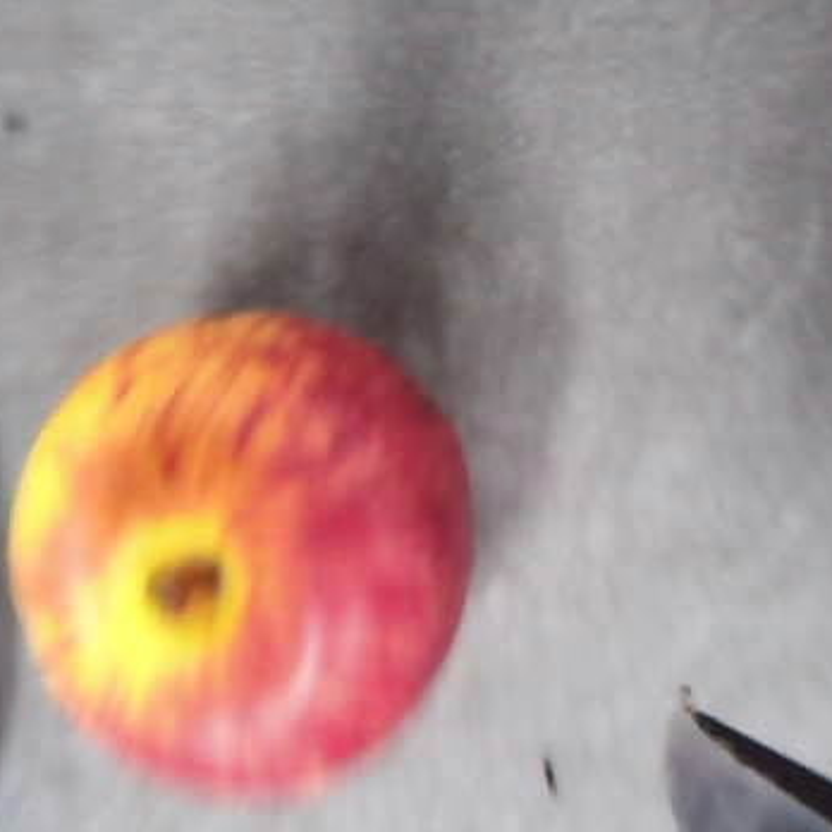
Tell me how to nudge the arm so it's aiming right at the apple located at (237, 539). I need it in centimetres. Left: 1.0 cm; up: 1.6 cm.
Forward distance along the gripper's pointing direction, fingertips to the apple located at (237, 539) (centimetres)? 2.5 cm.
